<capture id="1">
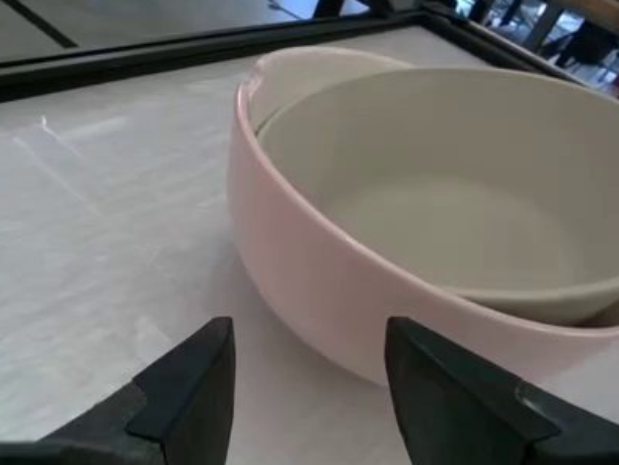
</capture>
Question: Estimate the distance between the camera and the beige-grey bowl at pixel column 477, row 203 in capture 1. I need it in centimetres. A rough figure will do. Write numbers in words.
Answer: twenty-six centimetres

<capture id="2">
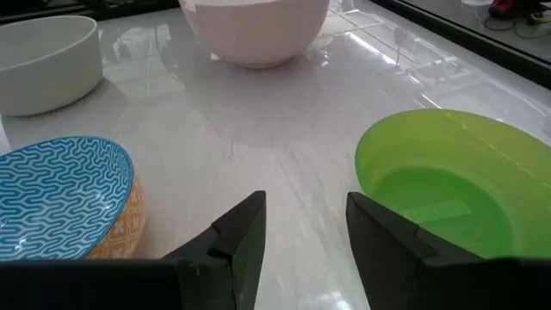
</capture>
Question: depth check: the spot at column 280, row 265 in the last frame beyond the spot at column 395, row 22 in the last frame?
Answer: no

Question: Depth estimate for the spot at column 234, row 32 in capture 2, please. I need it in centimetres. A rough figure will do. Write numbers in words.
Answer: twenty-nine centimetres

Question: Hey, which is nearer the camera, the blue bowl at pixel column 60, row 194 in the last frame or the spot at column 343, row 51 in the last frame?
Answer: the blue bowl at pixel column 60, row 194 in the last frame

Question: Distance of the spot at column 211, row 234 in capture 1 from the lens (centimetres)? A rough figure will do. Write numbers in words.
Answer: twenty-nine centimetres

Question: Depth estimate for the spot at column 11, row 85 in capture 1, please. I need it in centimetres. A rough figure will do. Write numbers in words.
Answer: thirty-two centimetres

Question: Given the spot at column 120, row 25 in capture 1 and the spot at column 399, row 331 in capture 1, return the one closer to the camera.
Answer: the spot at column 399, row 331 in capture 1

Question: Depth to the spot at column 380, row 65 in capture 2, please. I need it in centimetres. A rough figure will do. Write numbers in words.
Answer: thirty-six centimetres

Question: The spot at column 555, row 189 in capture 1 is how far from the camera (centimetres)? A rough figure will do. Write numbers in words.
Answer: twenty-four centimetres

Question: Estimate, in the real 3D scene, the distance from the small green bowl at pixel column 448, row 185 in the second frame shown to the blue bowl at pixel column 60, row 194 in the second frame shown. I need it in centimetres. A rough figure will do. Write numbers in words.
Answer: twenty-nine centimetres

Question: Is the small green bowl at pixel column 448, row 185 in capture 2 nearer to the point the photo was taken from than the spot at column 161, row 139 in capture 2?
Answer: yes

